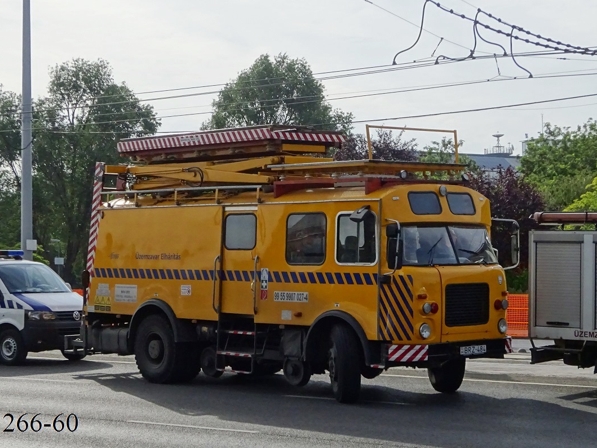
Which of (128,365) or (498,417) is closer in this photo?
(498,417)

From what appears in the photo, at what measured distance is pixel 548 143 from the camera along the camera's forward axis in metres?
67.4

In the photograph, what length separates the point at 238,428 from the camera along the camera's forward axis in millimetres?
9719

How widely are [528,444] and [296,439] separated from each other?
235cm

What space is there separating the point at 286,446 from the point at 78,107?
55128 millimetres

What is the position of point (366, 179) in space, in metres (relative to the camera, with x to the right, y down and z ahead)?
(0.89, -0.59, 11.35)

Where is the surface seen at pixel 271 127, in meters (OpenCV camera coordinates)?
(-0.41, -1.47, 13.29)

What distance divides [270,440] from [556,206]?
34.3m

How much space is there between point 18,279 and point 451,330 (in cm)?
968

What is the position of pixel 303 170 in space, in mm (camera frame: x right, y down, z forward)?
(75, -792, 12891)

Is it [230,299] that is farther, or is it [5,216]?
[5,216]

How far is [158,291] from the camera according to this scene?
45.7 feet

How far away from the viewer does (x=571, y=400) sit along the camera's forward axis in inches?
449

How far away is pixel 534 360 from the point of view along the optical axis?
40.9 ft

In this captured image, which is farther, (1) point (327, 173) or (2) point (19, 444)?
(1) point (327, 173)

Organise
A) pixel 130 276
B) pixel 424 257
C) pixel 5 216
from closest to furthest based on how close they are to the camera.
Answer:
1. pixel 424 257
2. pixel 130 276
3. pixel 5 216

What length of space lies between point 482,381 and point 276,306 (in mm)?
3632

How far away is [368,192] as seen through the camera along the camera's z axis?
447 inches

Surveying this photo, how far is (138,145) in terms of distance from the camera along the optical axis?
15.2 m

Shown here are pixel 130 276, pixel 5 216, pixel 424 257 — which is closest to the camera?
pixel 424 257

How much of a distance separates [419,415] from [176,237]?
519cm

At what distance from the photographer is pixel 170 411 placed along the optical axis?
36.1 feet

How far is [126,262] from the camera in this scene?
14.6m
